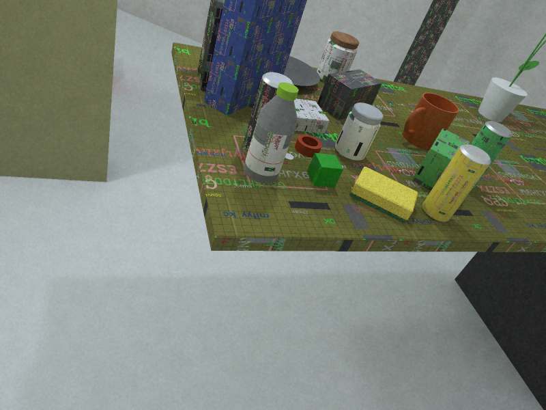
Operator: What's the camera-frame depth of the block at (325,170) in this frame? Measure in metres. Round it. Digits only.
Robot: 0.72
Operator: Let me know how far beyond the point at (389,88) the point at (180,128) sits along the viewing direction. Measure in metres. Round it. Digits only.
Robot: 1.28
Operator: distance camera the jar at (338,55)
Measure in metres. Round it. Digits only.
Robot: 1.05
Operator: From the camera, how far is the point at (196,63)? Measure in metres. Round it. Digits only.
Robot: 0.98
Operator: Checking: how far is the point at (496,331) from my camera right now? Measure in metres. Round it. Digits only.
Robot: 1.93
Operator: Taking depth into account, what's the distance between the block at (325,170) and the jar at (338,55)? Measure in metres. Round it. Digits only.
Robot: 0.45
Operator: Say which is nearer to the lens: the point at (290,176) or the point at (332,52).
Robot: point at (290,176)
